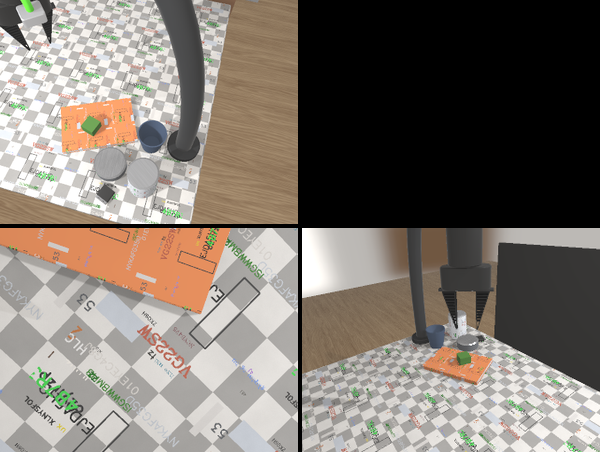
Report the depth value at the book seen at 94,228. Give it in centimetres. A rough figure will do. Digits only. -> 32
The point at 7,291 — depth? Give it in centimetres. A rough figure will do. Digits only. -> 34
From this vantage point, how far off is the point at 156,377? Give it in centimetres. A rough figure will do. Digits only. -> 34
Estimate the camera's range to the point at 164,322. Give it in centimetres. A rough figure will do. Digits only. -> 34
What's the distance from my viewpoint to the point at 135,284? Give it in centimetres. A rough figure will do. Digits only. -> 32
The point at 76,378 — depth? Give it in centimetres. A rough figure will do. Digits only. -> 34
